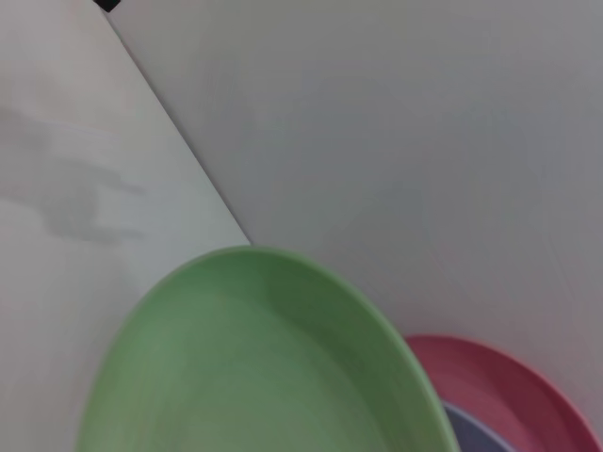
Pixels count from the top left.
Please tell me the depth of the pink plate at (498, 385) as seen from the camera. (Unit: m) 0.398
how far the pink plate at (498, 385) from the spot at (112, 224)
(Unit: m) 0.300
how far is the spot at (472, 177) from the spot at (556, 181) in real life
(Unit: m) 0.058
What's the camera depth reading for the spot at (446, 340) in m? 0.423
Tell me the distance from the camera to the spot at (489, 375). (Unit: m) 0.404
